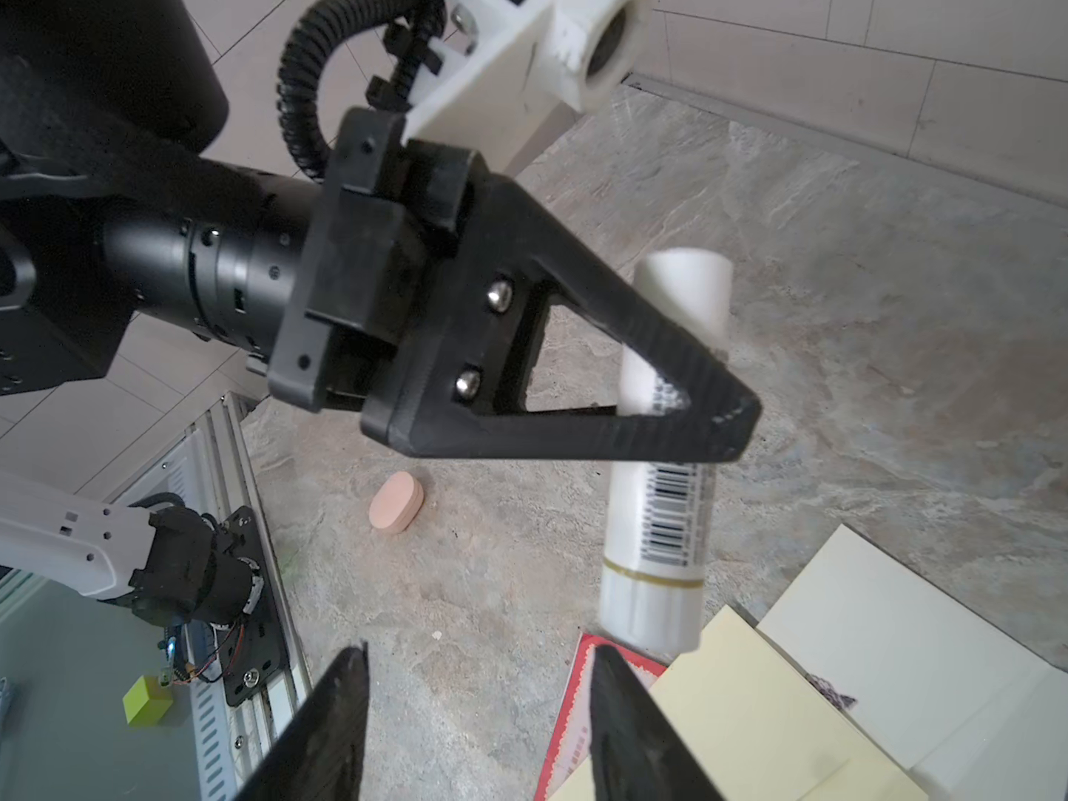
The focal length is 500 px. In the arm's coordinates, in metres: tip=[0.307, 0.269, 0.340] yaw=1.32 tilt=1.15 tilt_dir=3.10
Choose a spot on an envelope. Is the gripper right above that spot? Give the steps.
Envelope: at (962, 706)
Going straight down, the gripper lands at: (659, 754)
Gap right in the picture: about 0.172 m
Gap up in the picture: about 0.017 m
Picture right, in the arm's axes = (cos(yaw), sin(yaw)) = (cos(1.32), sin(1.32)) = (0.248, 0.969)
Picture up, in the arm's axes = (-sin(yaw), cos(yaw)) = (-0.969, 0.248)
Move = gap right * picture right + gap up * picture up = 0.172 * (0.248, 0.969) + 0.017 * (-0.969, 0.248) = (0.026, 0.171) m
New position = tip + move = (0.307, 0.269) + (0.026, 0.171) = (0.333, 0.440) m
Distance to move = sqrt(0.026^2 + 0.171^2) = 0.173 m
Lined up (within 0.02 m)? 0.173 >= 0.02, so no
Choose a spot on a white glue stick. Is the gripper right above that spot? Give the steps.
White glue stick: at (662, 494)
Going straight down, the gripper lands at: (659, 754)
Gap right in the picture: about 0.042 m
Gap up in the picture: about 0.037 m
Picture right, in the arm's axes = (cos(yaw), sin(yaw)) = (cos(1.32), sin(1.32)) = (0.248, 0.969)
Picture up, in the arm's axes = (-sin(yaw), cos(yaw)) = (-0.969, 0.248)
Move = gap right * picture right + gap up * picture up = 0.042 * (0.248, 0.969) + 0.037 * (-0.969, 0.248) = (-0.025, 0.050) m
New position = tip + move = (0.307, 0.269) + (-0.025, 0.050) = (0.282, 0.319) m
Distance to move = sqrt((-0.025)^2 + 0.050^2) = 0.056 m
Lined up (within 0.02 m)? 0.056 >= 0.02, so no
